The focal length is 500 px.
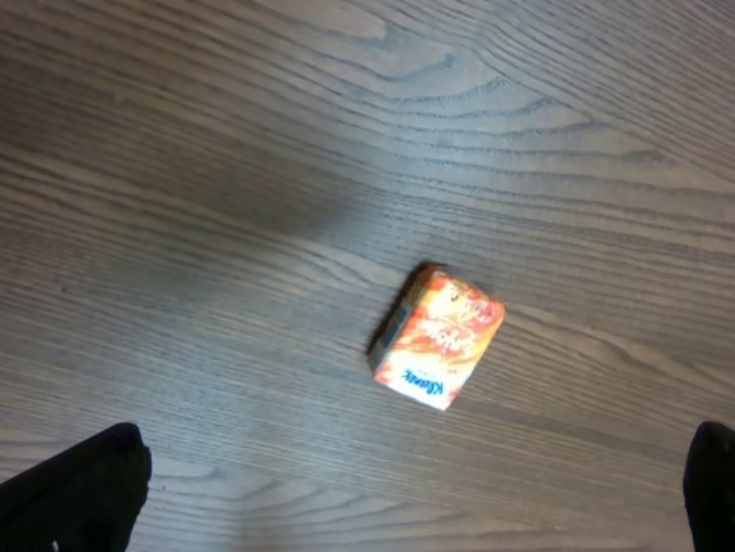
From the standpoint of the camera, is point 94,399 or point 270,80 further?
point 94,399

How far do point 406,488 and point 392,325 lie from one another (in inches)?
5.32

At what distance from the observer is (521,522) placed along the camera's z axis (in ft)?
1.232

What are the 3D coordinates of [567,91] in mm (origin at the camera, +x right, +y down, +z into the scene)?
(114, -105, 277)

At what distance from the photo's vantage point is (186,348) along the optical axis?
29.6cm

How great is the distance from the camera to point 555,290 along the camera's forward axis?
316mm

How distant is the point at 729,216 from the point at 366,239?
0.243 metres

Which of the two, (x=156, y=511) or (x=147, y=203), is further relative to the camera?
(x=156, y=511)

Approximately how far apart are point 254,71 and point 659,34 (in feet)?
0.743

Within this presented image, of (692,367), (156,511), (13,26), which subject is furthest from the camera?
(692,367)

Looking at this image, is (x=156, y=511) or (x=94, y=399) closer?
(x=94, y=399)

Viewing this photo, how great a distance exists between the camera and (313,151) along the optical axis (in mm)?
270

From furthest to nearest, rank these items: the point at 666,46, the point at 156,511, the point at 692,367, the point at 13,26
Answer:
the point at 692,367, the point at 156,511, the point at 666,46, the point at 13,26

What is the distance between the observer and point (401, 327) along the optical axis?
11.16 inches

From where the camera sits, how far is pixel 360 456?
1.103 feet

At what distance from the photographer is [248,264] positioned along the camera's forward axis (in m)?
0.285

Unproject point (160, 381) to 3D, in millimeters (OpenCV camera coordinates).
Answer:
(-123, 62, 300)

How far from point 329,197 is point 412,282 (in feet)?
0.235

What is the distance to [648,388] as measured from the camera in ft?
1.155

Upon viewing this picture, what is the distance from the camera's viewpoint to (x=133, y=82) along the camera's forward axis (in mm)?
249

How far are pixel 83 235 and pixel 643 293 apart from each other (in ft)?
1.126

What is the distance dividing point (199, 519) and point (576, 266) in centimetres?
29.9

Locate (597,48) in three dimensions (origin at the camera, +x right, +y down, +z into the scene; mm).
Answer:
(130, -128, 272)
